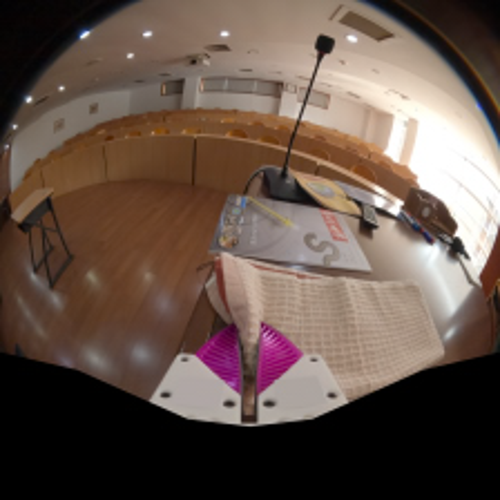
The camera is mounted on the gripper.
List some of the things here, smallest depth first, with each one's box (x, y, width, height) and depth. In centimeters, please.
1. gray magazine: [210, 194, 161, 78], 35.1 cm
2. black remote control: [362, 203, 17, 27], 44.4 cm
3. black gooseneck microphone: [246, 36, 89, 167], 48.0 cm
4. orange wooden chair: [350, 165, 27, 18], 228.7 cm
5. orange wooden chair: [310, 150, 20, 11], 230.4 cm

